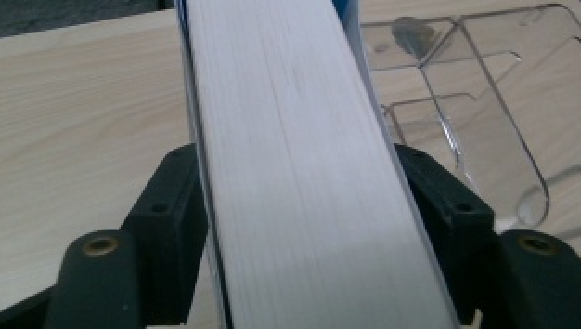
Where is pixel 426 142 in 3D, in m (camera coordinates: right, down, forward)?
(0.123, -0.021, 0.378)

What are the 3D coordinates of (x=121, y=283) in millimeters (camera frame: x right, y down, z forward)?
(-26, 18, 60)

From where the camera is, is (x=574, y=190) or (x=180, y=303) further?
(x=574, y=190)

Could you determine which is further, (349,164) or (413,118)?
(413,118)

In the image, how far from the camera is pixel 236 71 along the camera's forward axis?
0.083 m

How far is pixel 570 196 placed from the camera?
1.293ft

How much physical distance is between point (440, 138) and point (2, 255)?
1.203 feet

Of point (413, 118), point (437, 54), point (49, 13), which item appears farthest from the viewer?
point (49, 13)

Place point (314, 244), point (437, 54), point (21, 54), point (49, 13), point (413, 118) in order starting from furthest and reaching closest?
1. point (49, 13)
2. point (413, 118)
3. point (21, 54)
4. point (437, 54)
5. point (314, 244)

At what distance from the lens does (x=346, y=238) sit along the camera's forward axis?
7.2cm

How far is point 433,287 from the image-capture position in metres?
0.071

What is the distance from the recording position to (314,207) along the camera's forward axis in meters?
0.074

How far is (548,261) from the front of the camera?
0.232ft

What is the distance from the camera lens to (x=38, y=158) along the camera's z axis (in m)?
0.288

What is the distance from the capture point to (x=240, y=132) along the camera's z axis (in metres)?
0.078

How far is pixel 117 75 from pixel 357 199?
310 millimetres

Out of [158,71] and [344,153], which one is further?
[158,71]

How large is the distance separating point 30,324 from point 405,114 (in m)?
0.361

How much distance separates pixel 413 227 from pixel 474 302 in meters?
0.022

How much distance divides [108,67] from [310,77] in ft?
0.980

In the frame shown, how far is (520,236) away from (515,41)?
0.835ft

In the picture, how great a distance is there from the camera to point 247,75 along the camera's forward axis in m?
0.083

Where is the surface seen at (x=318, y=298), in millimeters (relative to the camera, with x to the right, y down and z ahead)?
(4, 22, 67)
